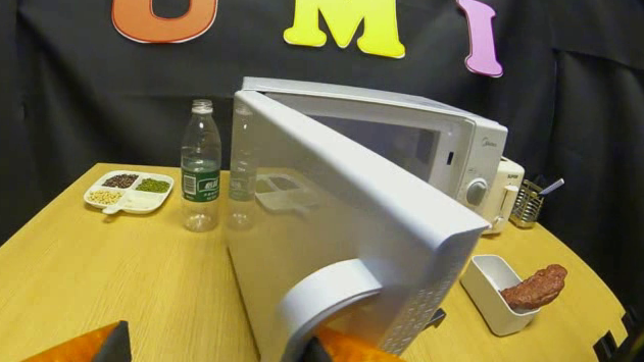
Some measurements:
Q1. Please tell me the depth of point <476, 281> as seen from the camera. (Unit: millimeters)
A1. 400 mm

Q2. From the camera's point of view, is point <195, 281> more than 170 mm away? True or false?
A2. true

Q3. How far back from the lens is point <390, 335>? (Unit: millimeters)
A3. 119 mm

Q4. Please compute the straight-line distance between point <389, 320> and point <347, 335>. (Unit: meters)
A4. 0.024 m

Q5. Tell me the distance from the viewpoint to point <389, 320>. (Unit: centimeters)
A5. 11.6 cm

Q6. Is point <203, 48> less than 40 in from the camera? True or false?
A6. true

